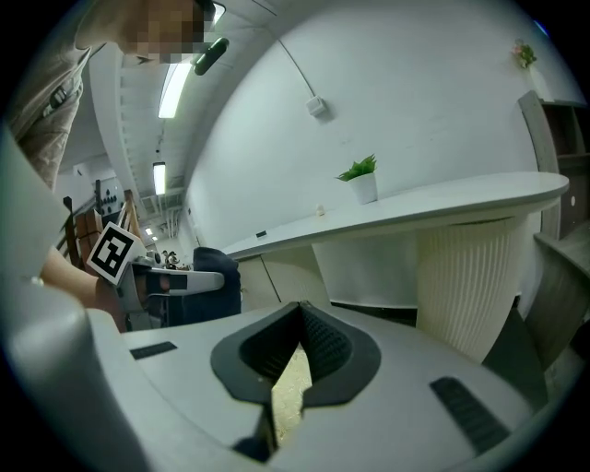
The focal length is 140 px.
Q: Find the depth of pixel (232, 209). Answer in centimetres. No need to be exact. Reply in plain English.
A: Pixel (232, 209) has a depth from the camera of 138 cm.
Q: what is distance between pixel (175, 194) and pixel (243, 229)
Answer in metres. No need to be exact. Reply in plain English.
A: Pixel (175, 194) and pixel (243, 229) are 2.91 m apart.
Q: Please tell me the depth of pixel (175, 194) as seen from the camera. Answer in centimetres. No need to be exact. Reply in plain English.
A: The camera is separated from pixel (175, 194) by 265 cm.
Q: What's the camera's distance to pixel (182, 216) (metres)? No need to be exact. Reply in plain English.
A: Seen from the camera, pixel (182, 216) lies at a depth of 3.12 m.
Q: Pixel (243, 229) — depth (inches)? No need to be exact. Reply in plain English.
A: The z-distance from the camera to pixel (243, 229) is 53 in.
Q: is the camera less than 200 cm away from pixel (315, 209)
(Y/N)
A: Y
